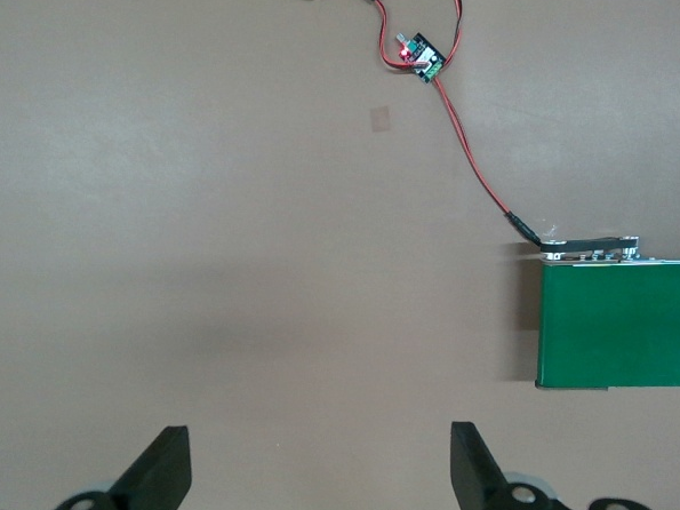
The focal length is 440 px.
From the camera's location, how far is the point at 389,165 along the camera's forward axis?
0.562m

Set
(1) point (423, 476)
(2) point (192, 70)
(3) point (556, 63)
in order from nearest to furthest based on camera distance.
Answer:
(3) point (556, 63) → (2) point (192, 70) → (1) point (423, 476)

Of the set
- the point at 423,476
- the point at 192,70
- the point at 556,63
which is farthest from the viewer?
the point at 423,476

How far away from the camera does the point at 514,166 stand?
1.798 ft

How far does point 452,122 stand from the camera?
54.7 centimetres

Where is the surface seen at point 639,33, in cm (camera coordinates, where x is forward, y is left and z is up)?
(51.2, -35.1, 25.9)

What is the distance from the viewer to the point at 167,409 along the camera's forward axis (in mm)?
637

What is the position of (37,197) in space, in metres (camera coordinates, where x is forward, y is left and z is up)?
(0.606, 0.409, 0.078)

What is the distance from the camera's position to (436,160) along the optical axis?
55.6 cm

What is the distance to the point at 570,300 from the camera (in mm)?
500

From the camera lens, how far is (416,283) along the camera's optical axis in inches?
22.88

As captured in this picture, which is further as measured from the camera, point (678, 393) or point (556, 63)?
point (678, 393)

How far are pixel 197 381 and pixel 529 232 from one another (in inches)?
19.47

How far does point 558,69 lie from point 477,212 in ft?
0.631

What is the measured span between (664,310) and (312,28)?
53.0cm

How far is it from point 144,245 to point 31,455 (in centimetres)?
38.0

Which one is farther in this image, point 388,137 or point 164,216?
point 164,216

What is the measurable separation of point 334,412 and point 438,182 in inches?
13.55

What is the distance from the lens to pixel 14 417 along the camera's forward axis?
66.0 cm

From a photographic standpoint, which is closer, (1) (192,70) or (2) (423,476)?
(1) (192,70)

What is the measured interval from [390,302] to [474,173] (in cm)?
19.8

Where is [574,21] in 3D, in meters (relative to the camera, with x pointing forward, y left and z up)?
(0.517, -0.276, 0.275)

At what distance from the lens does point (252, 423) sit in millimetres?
629
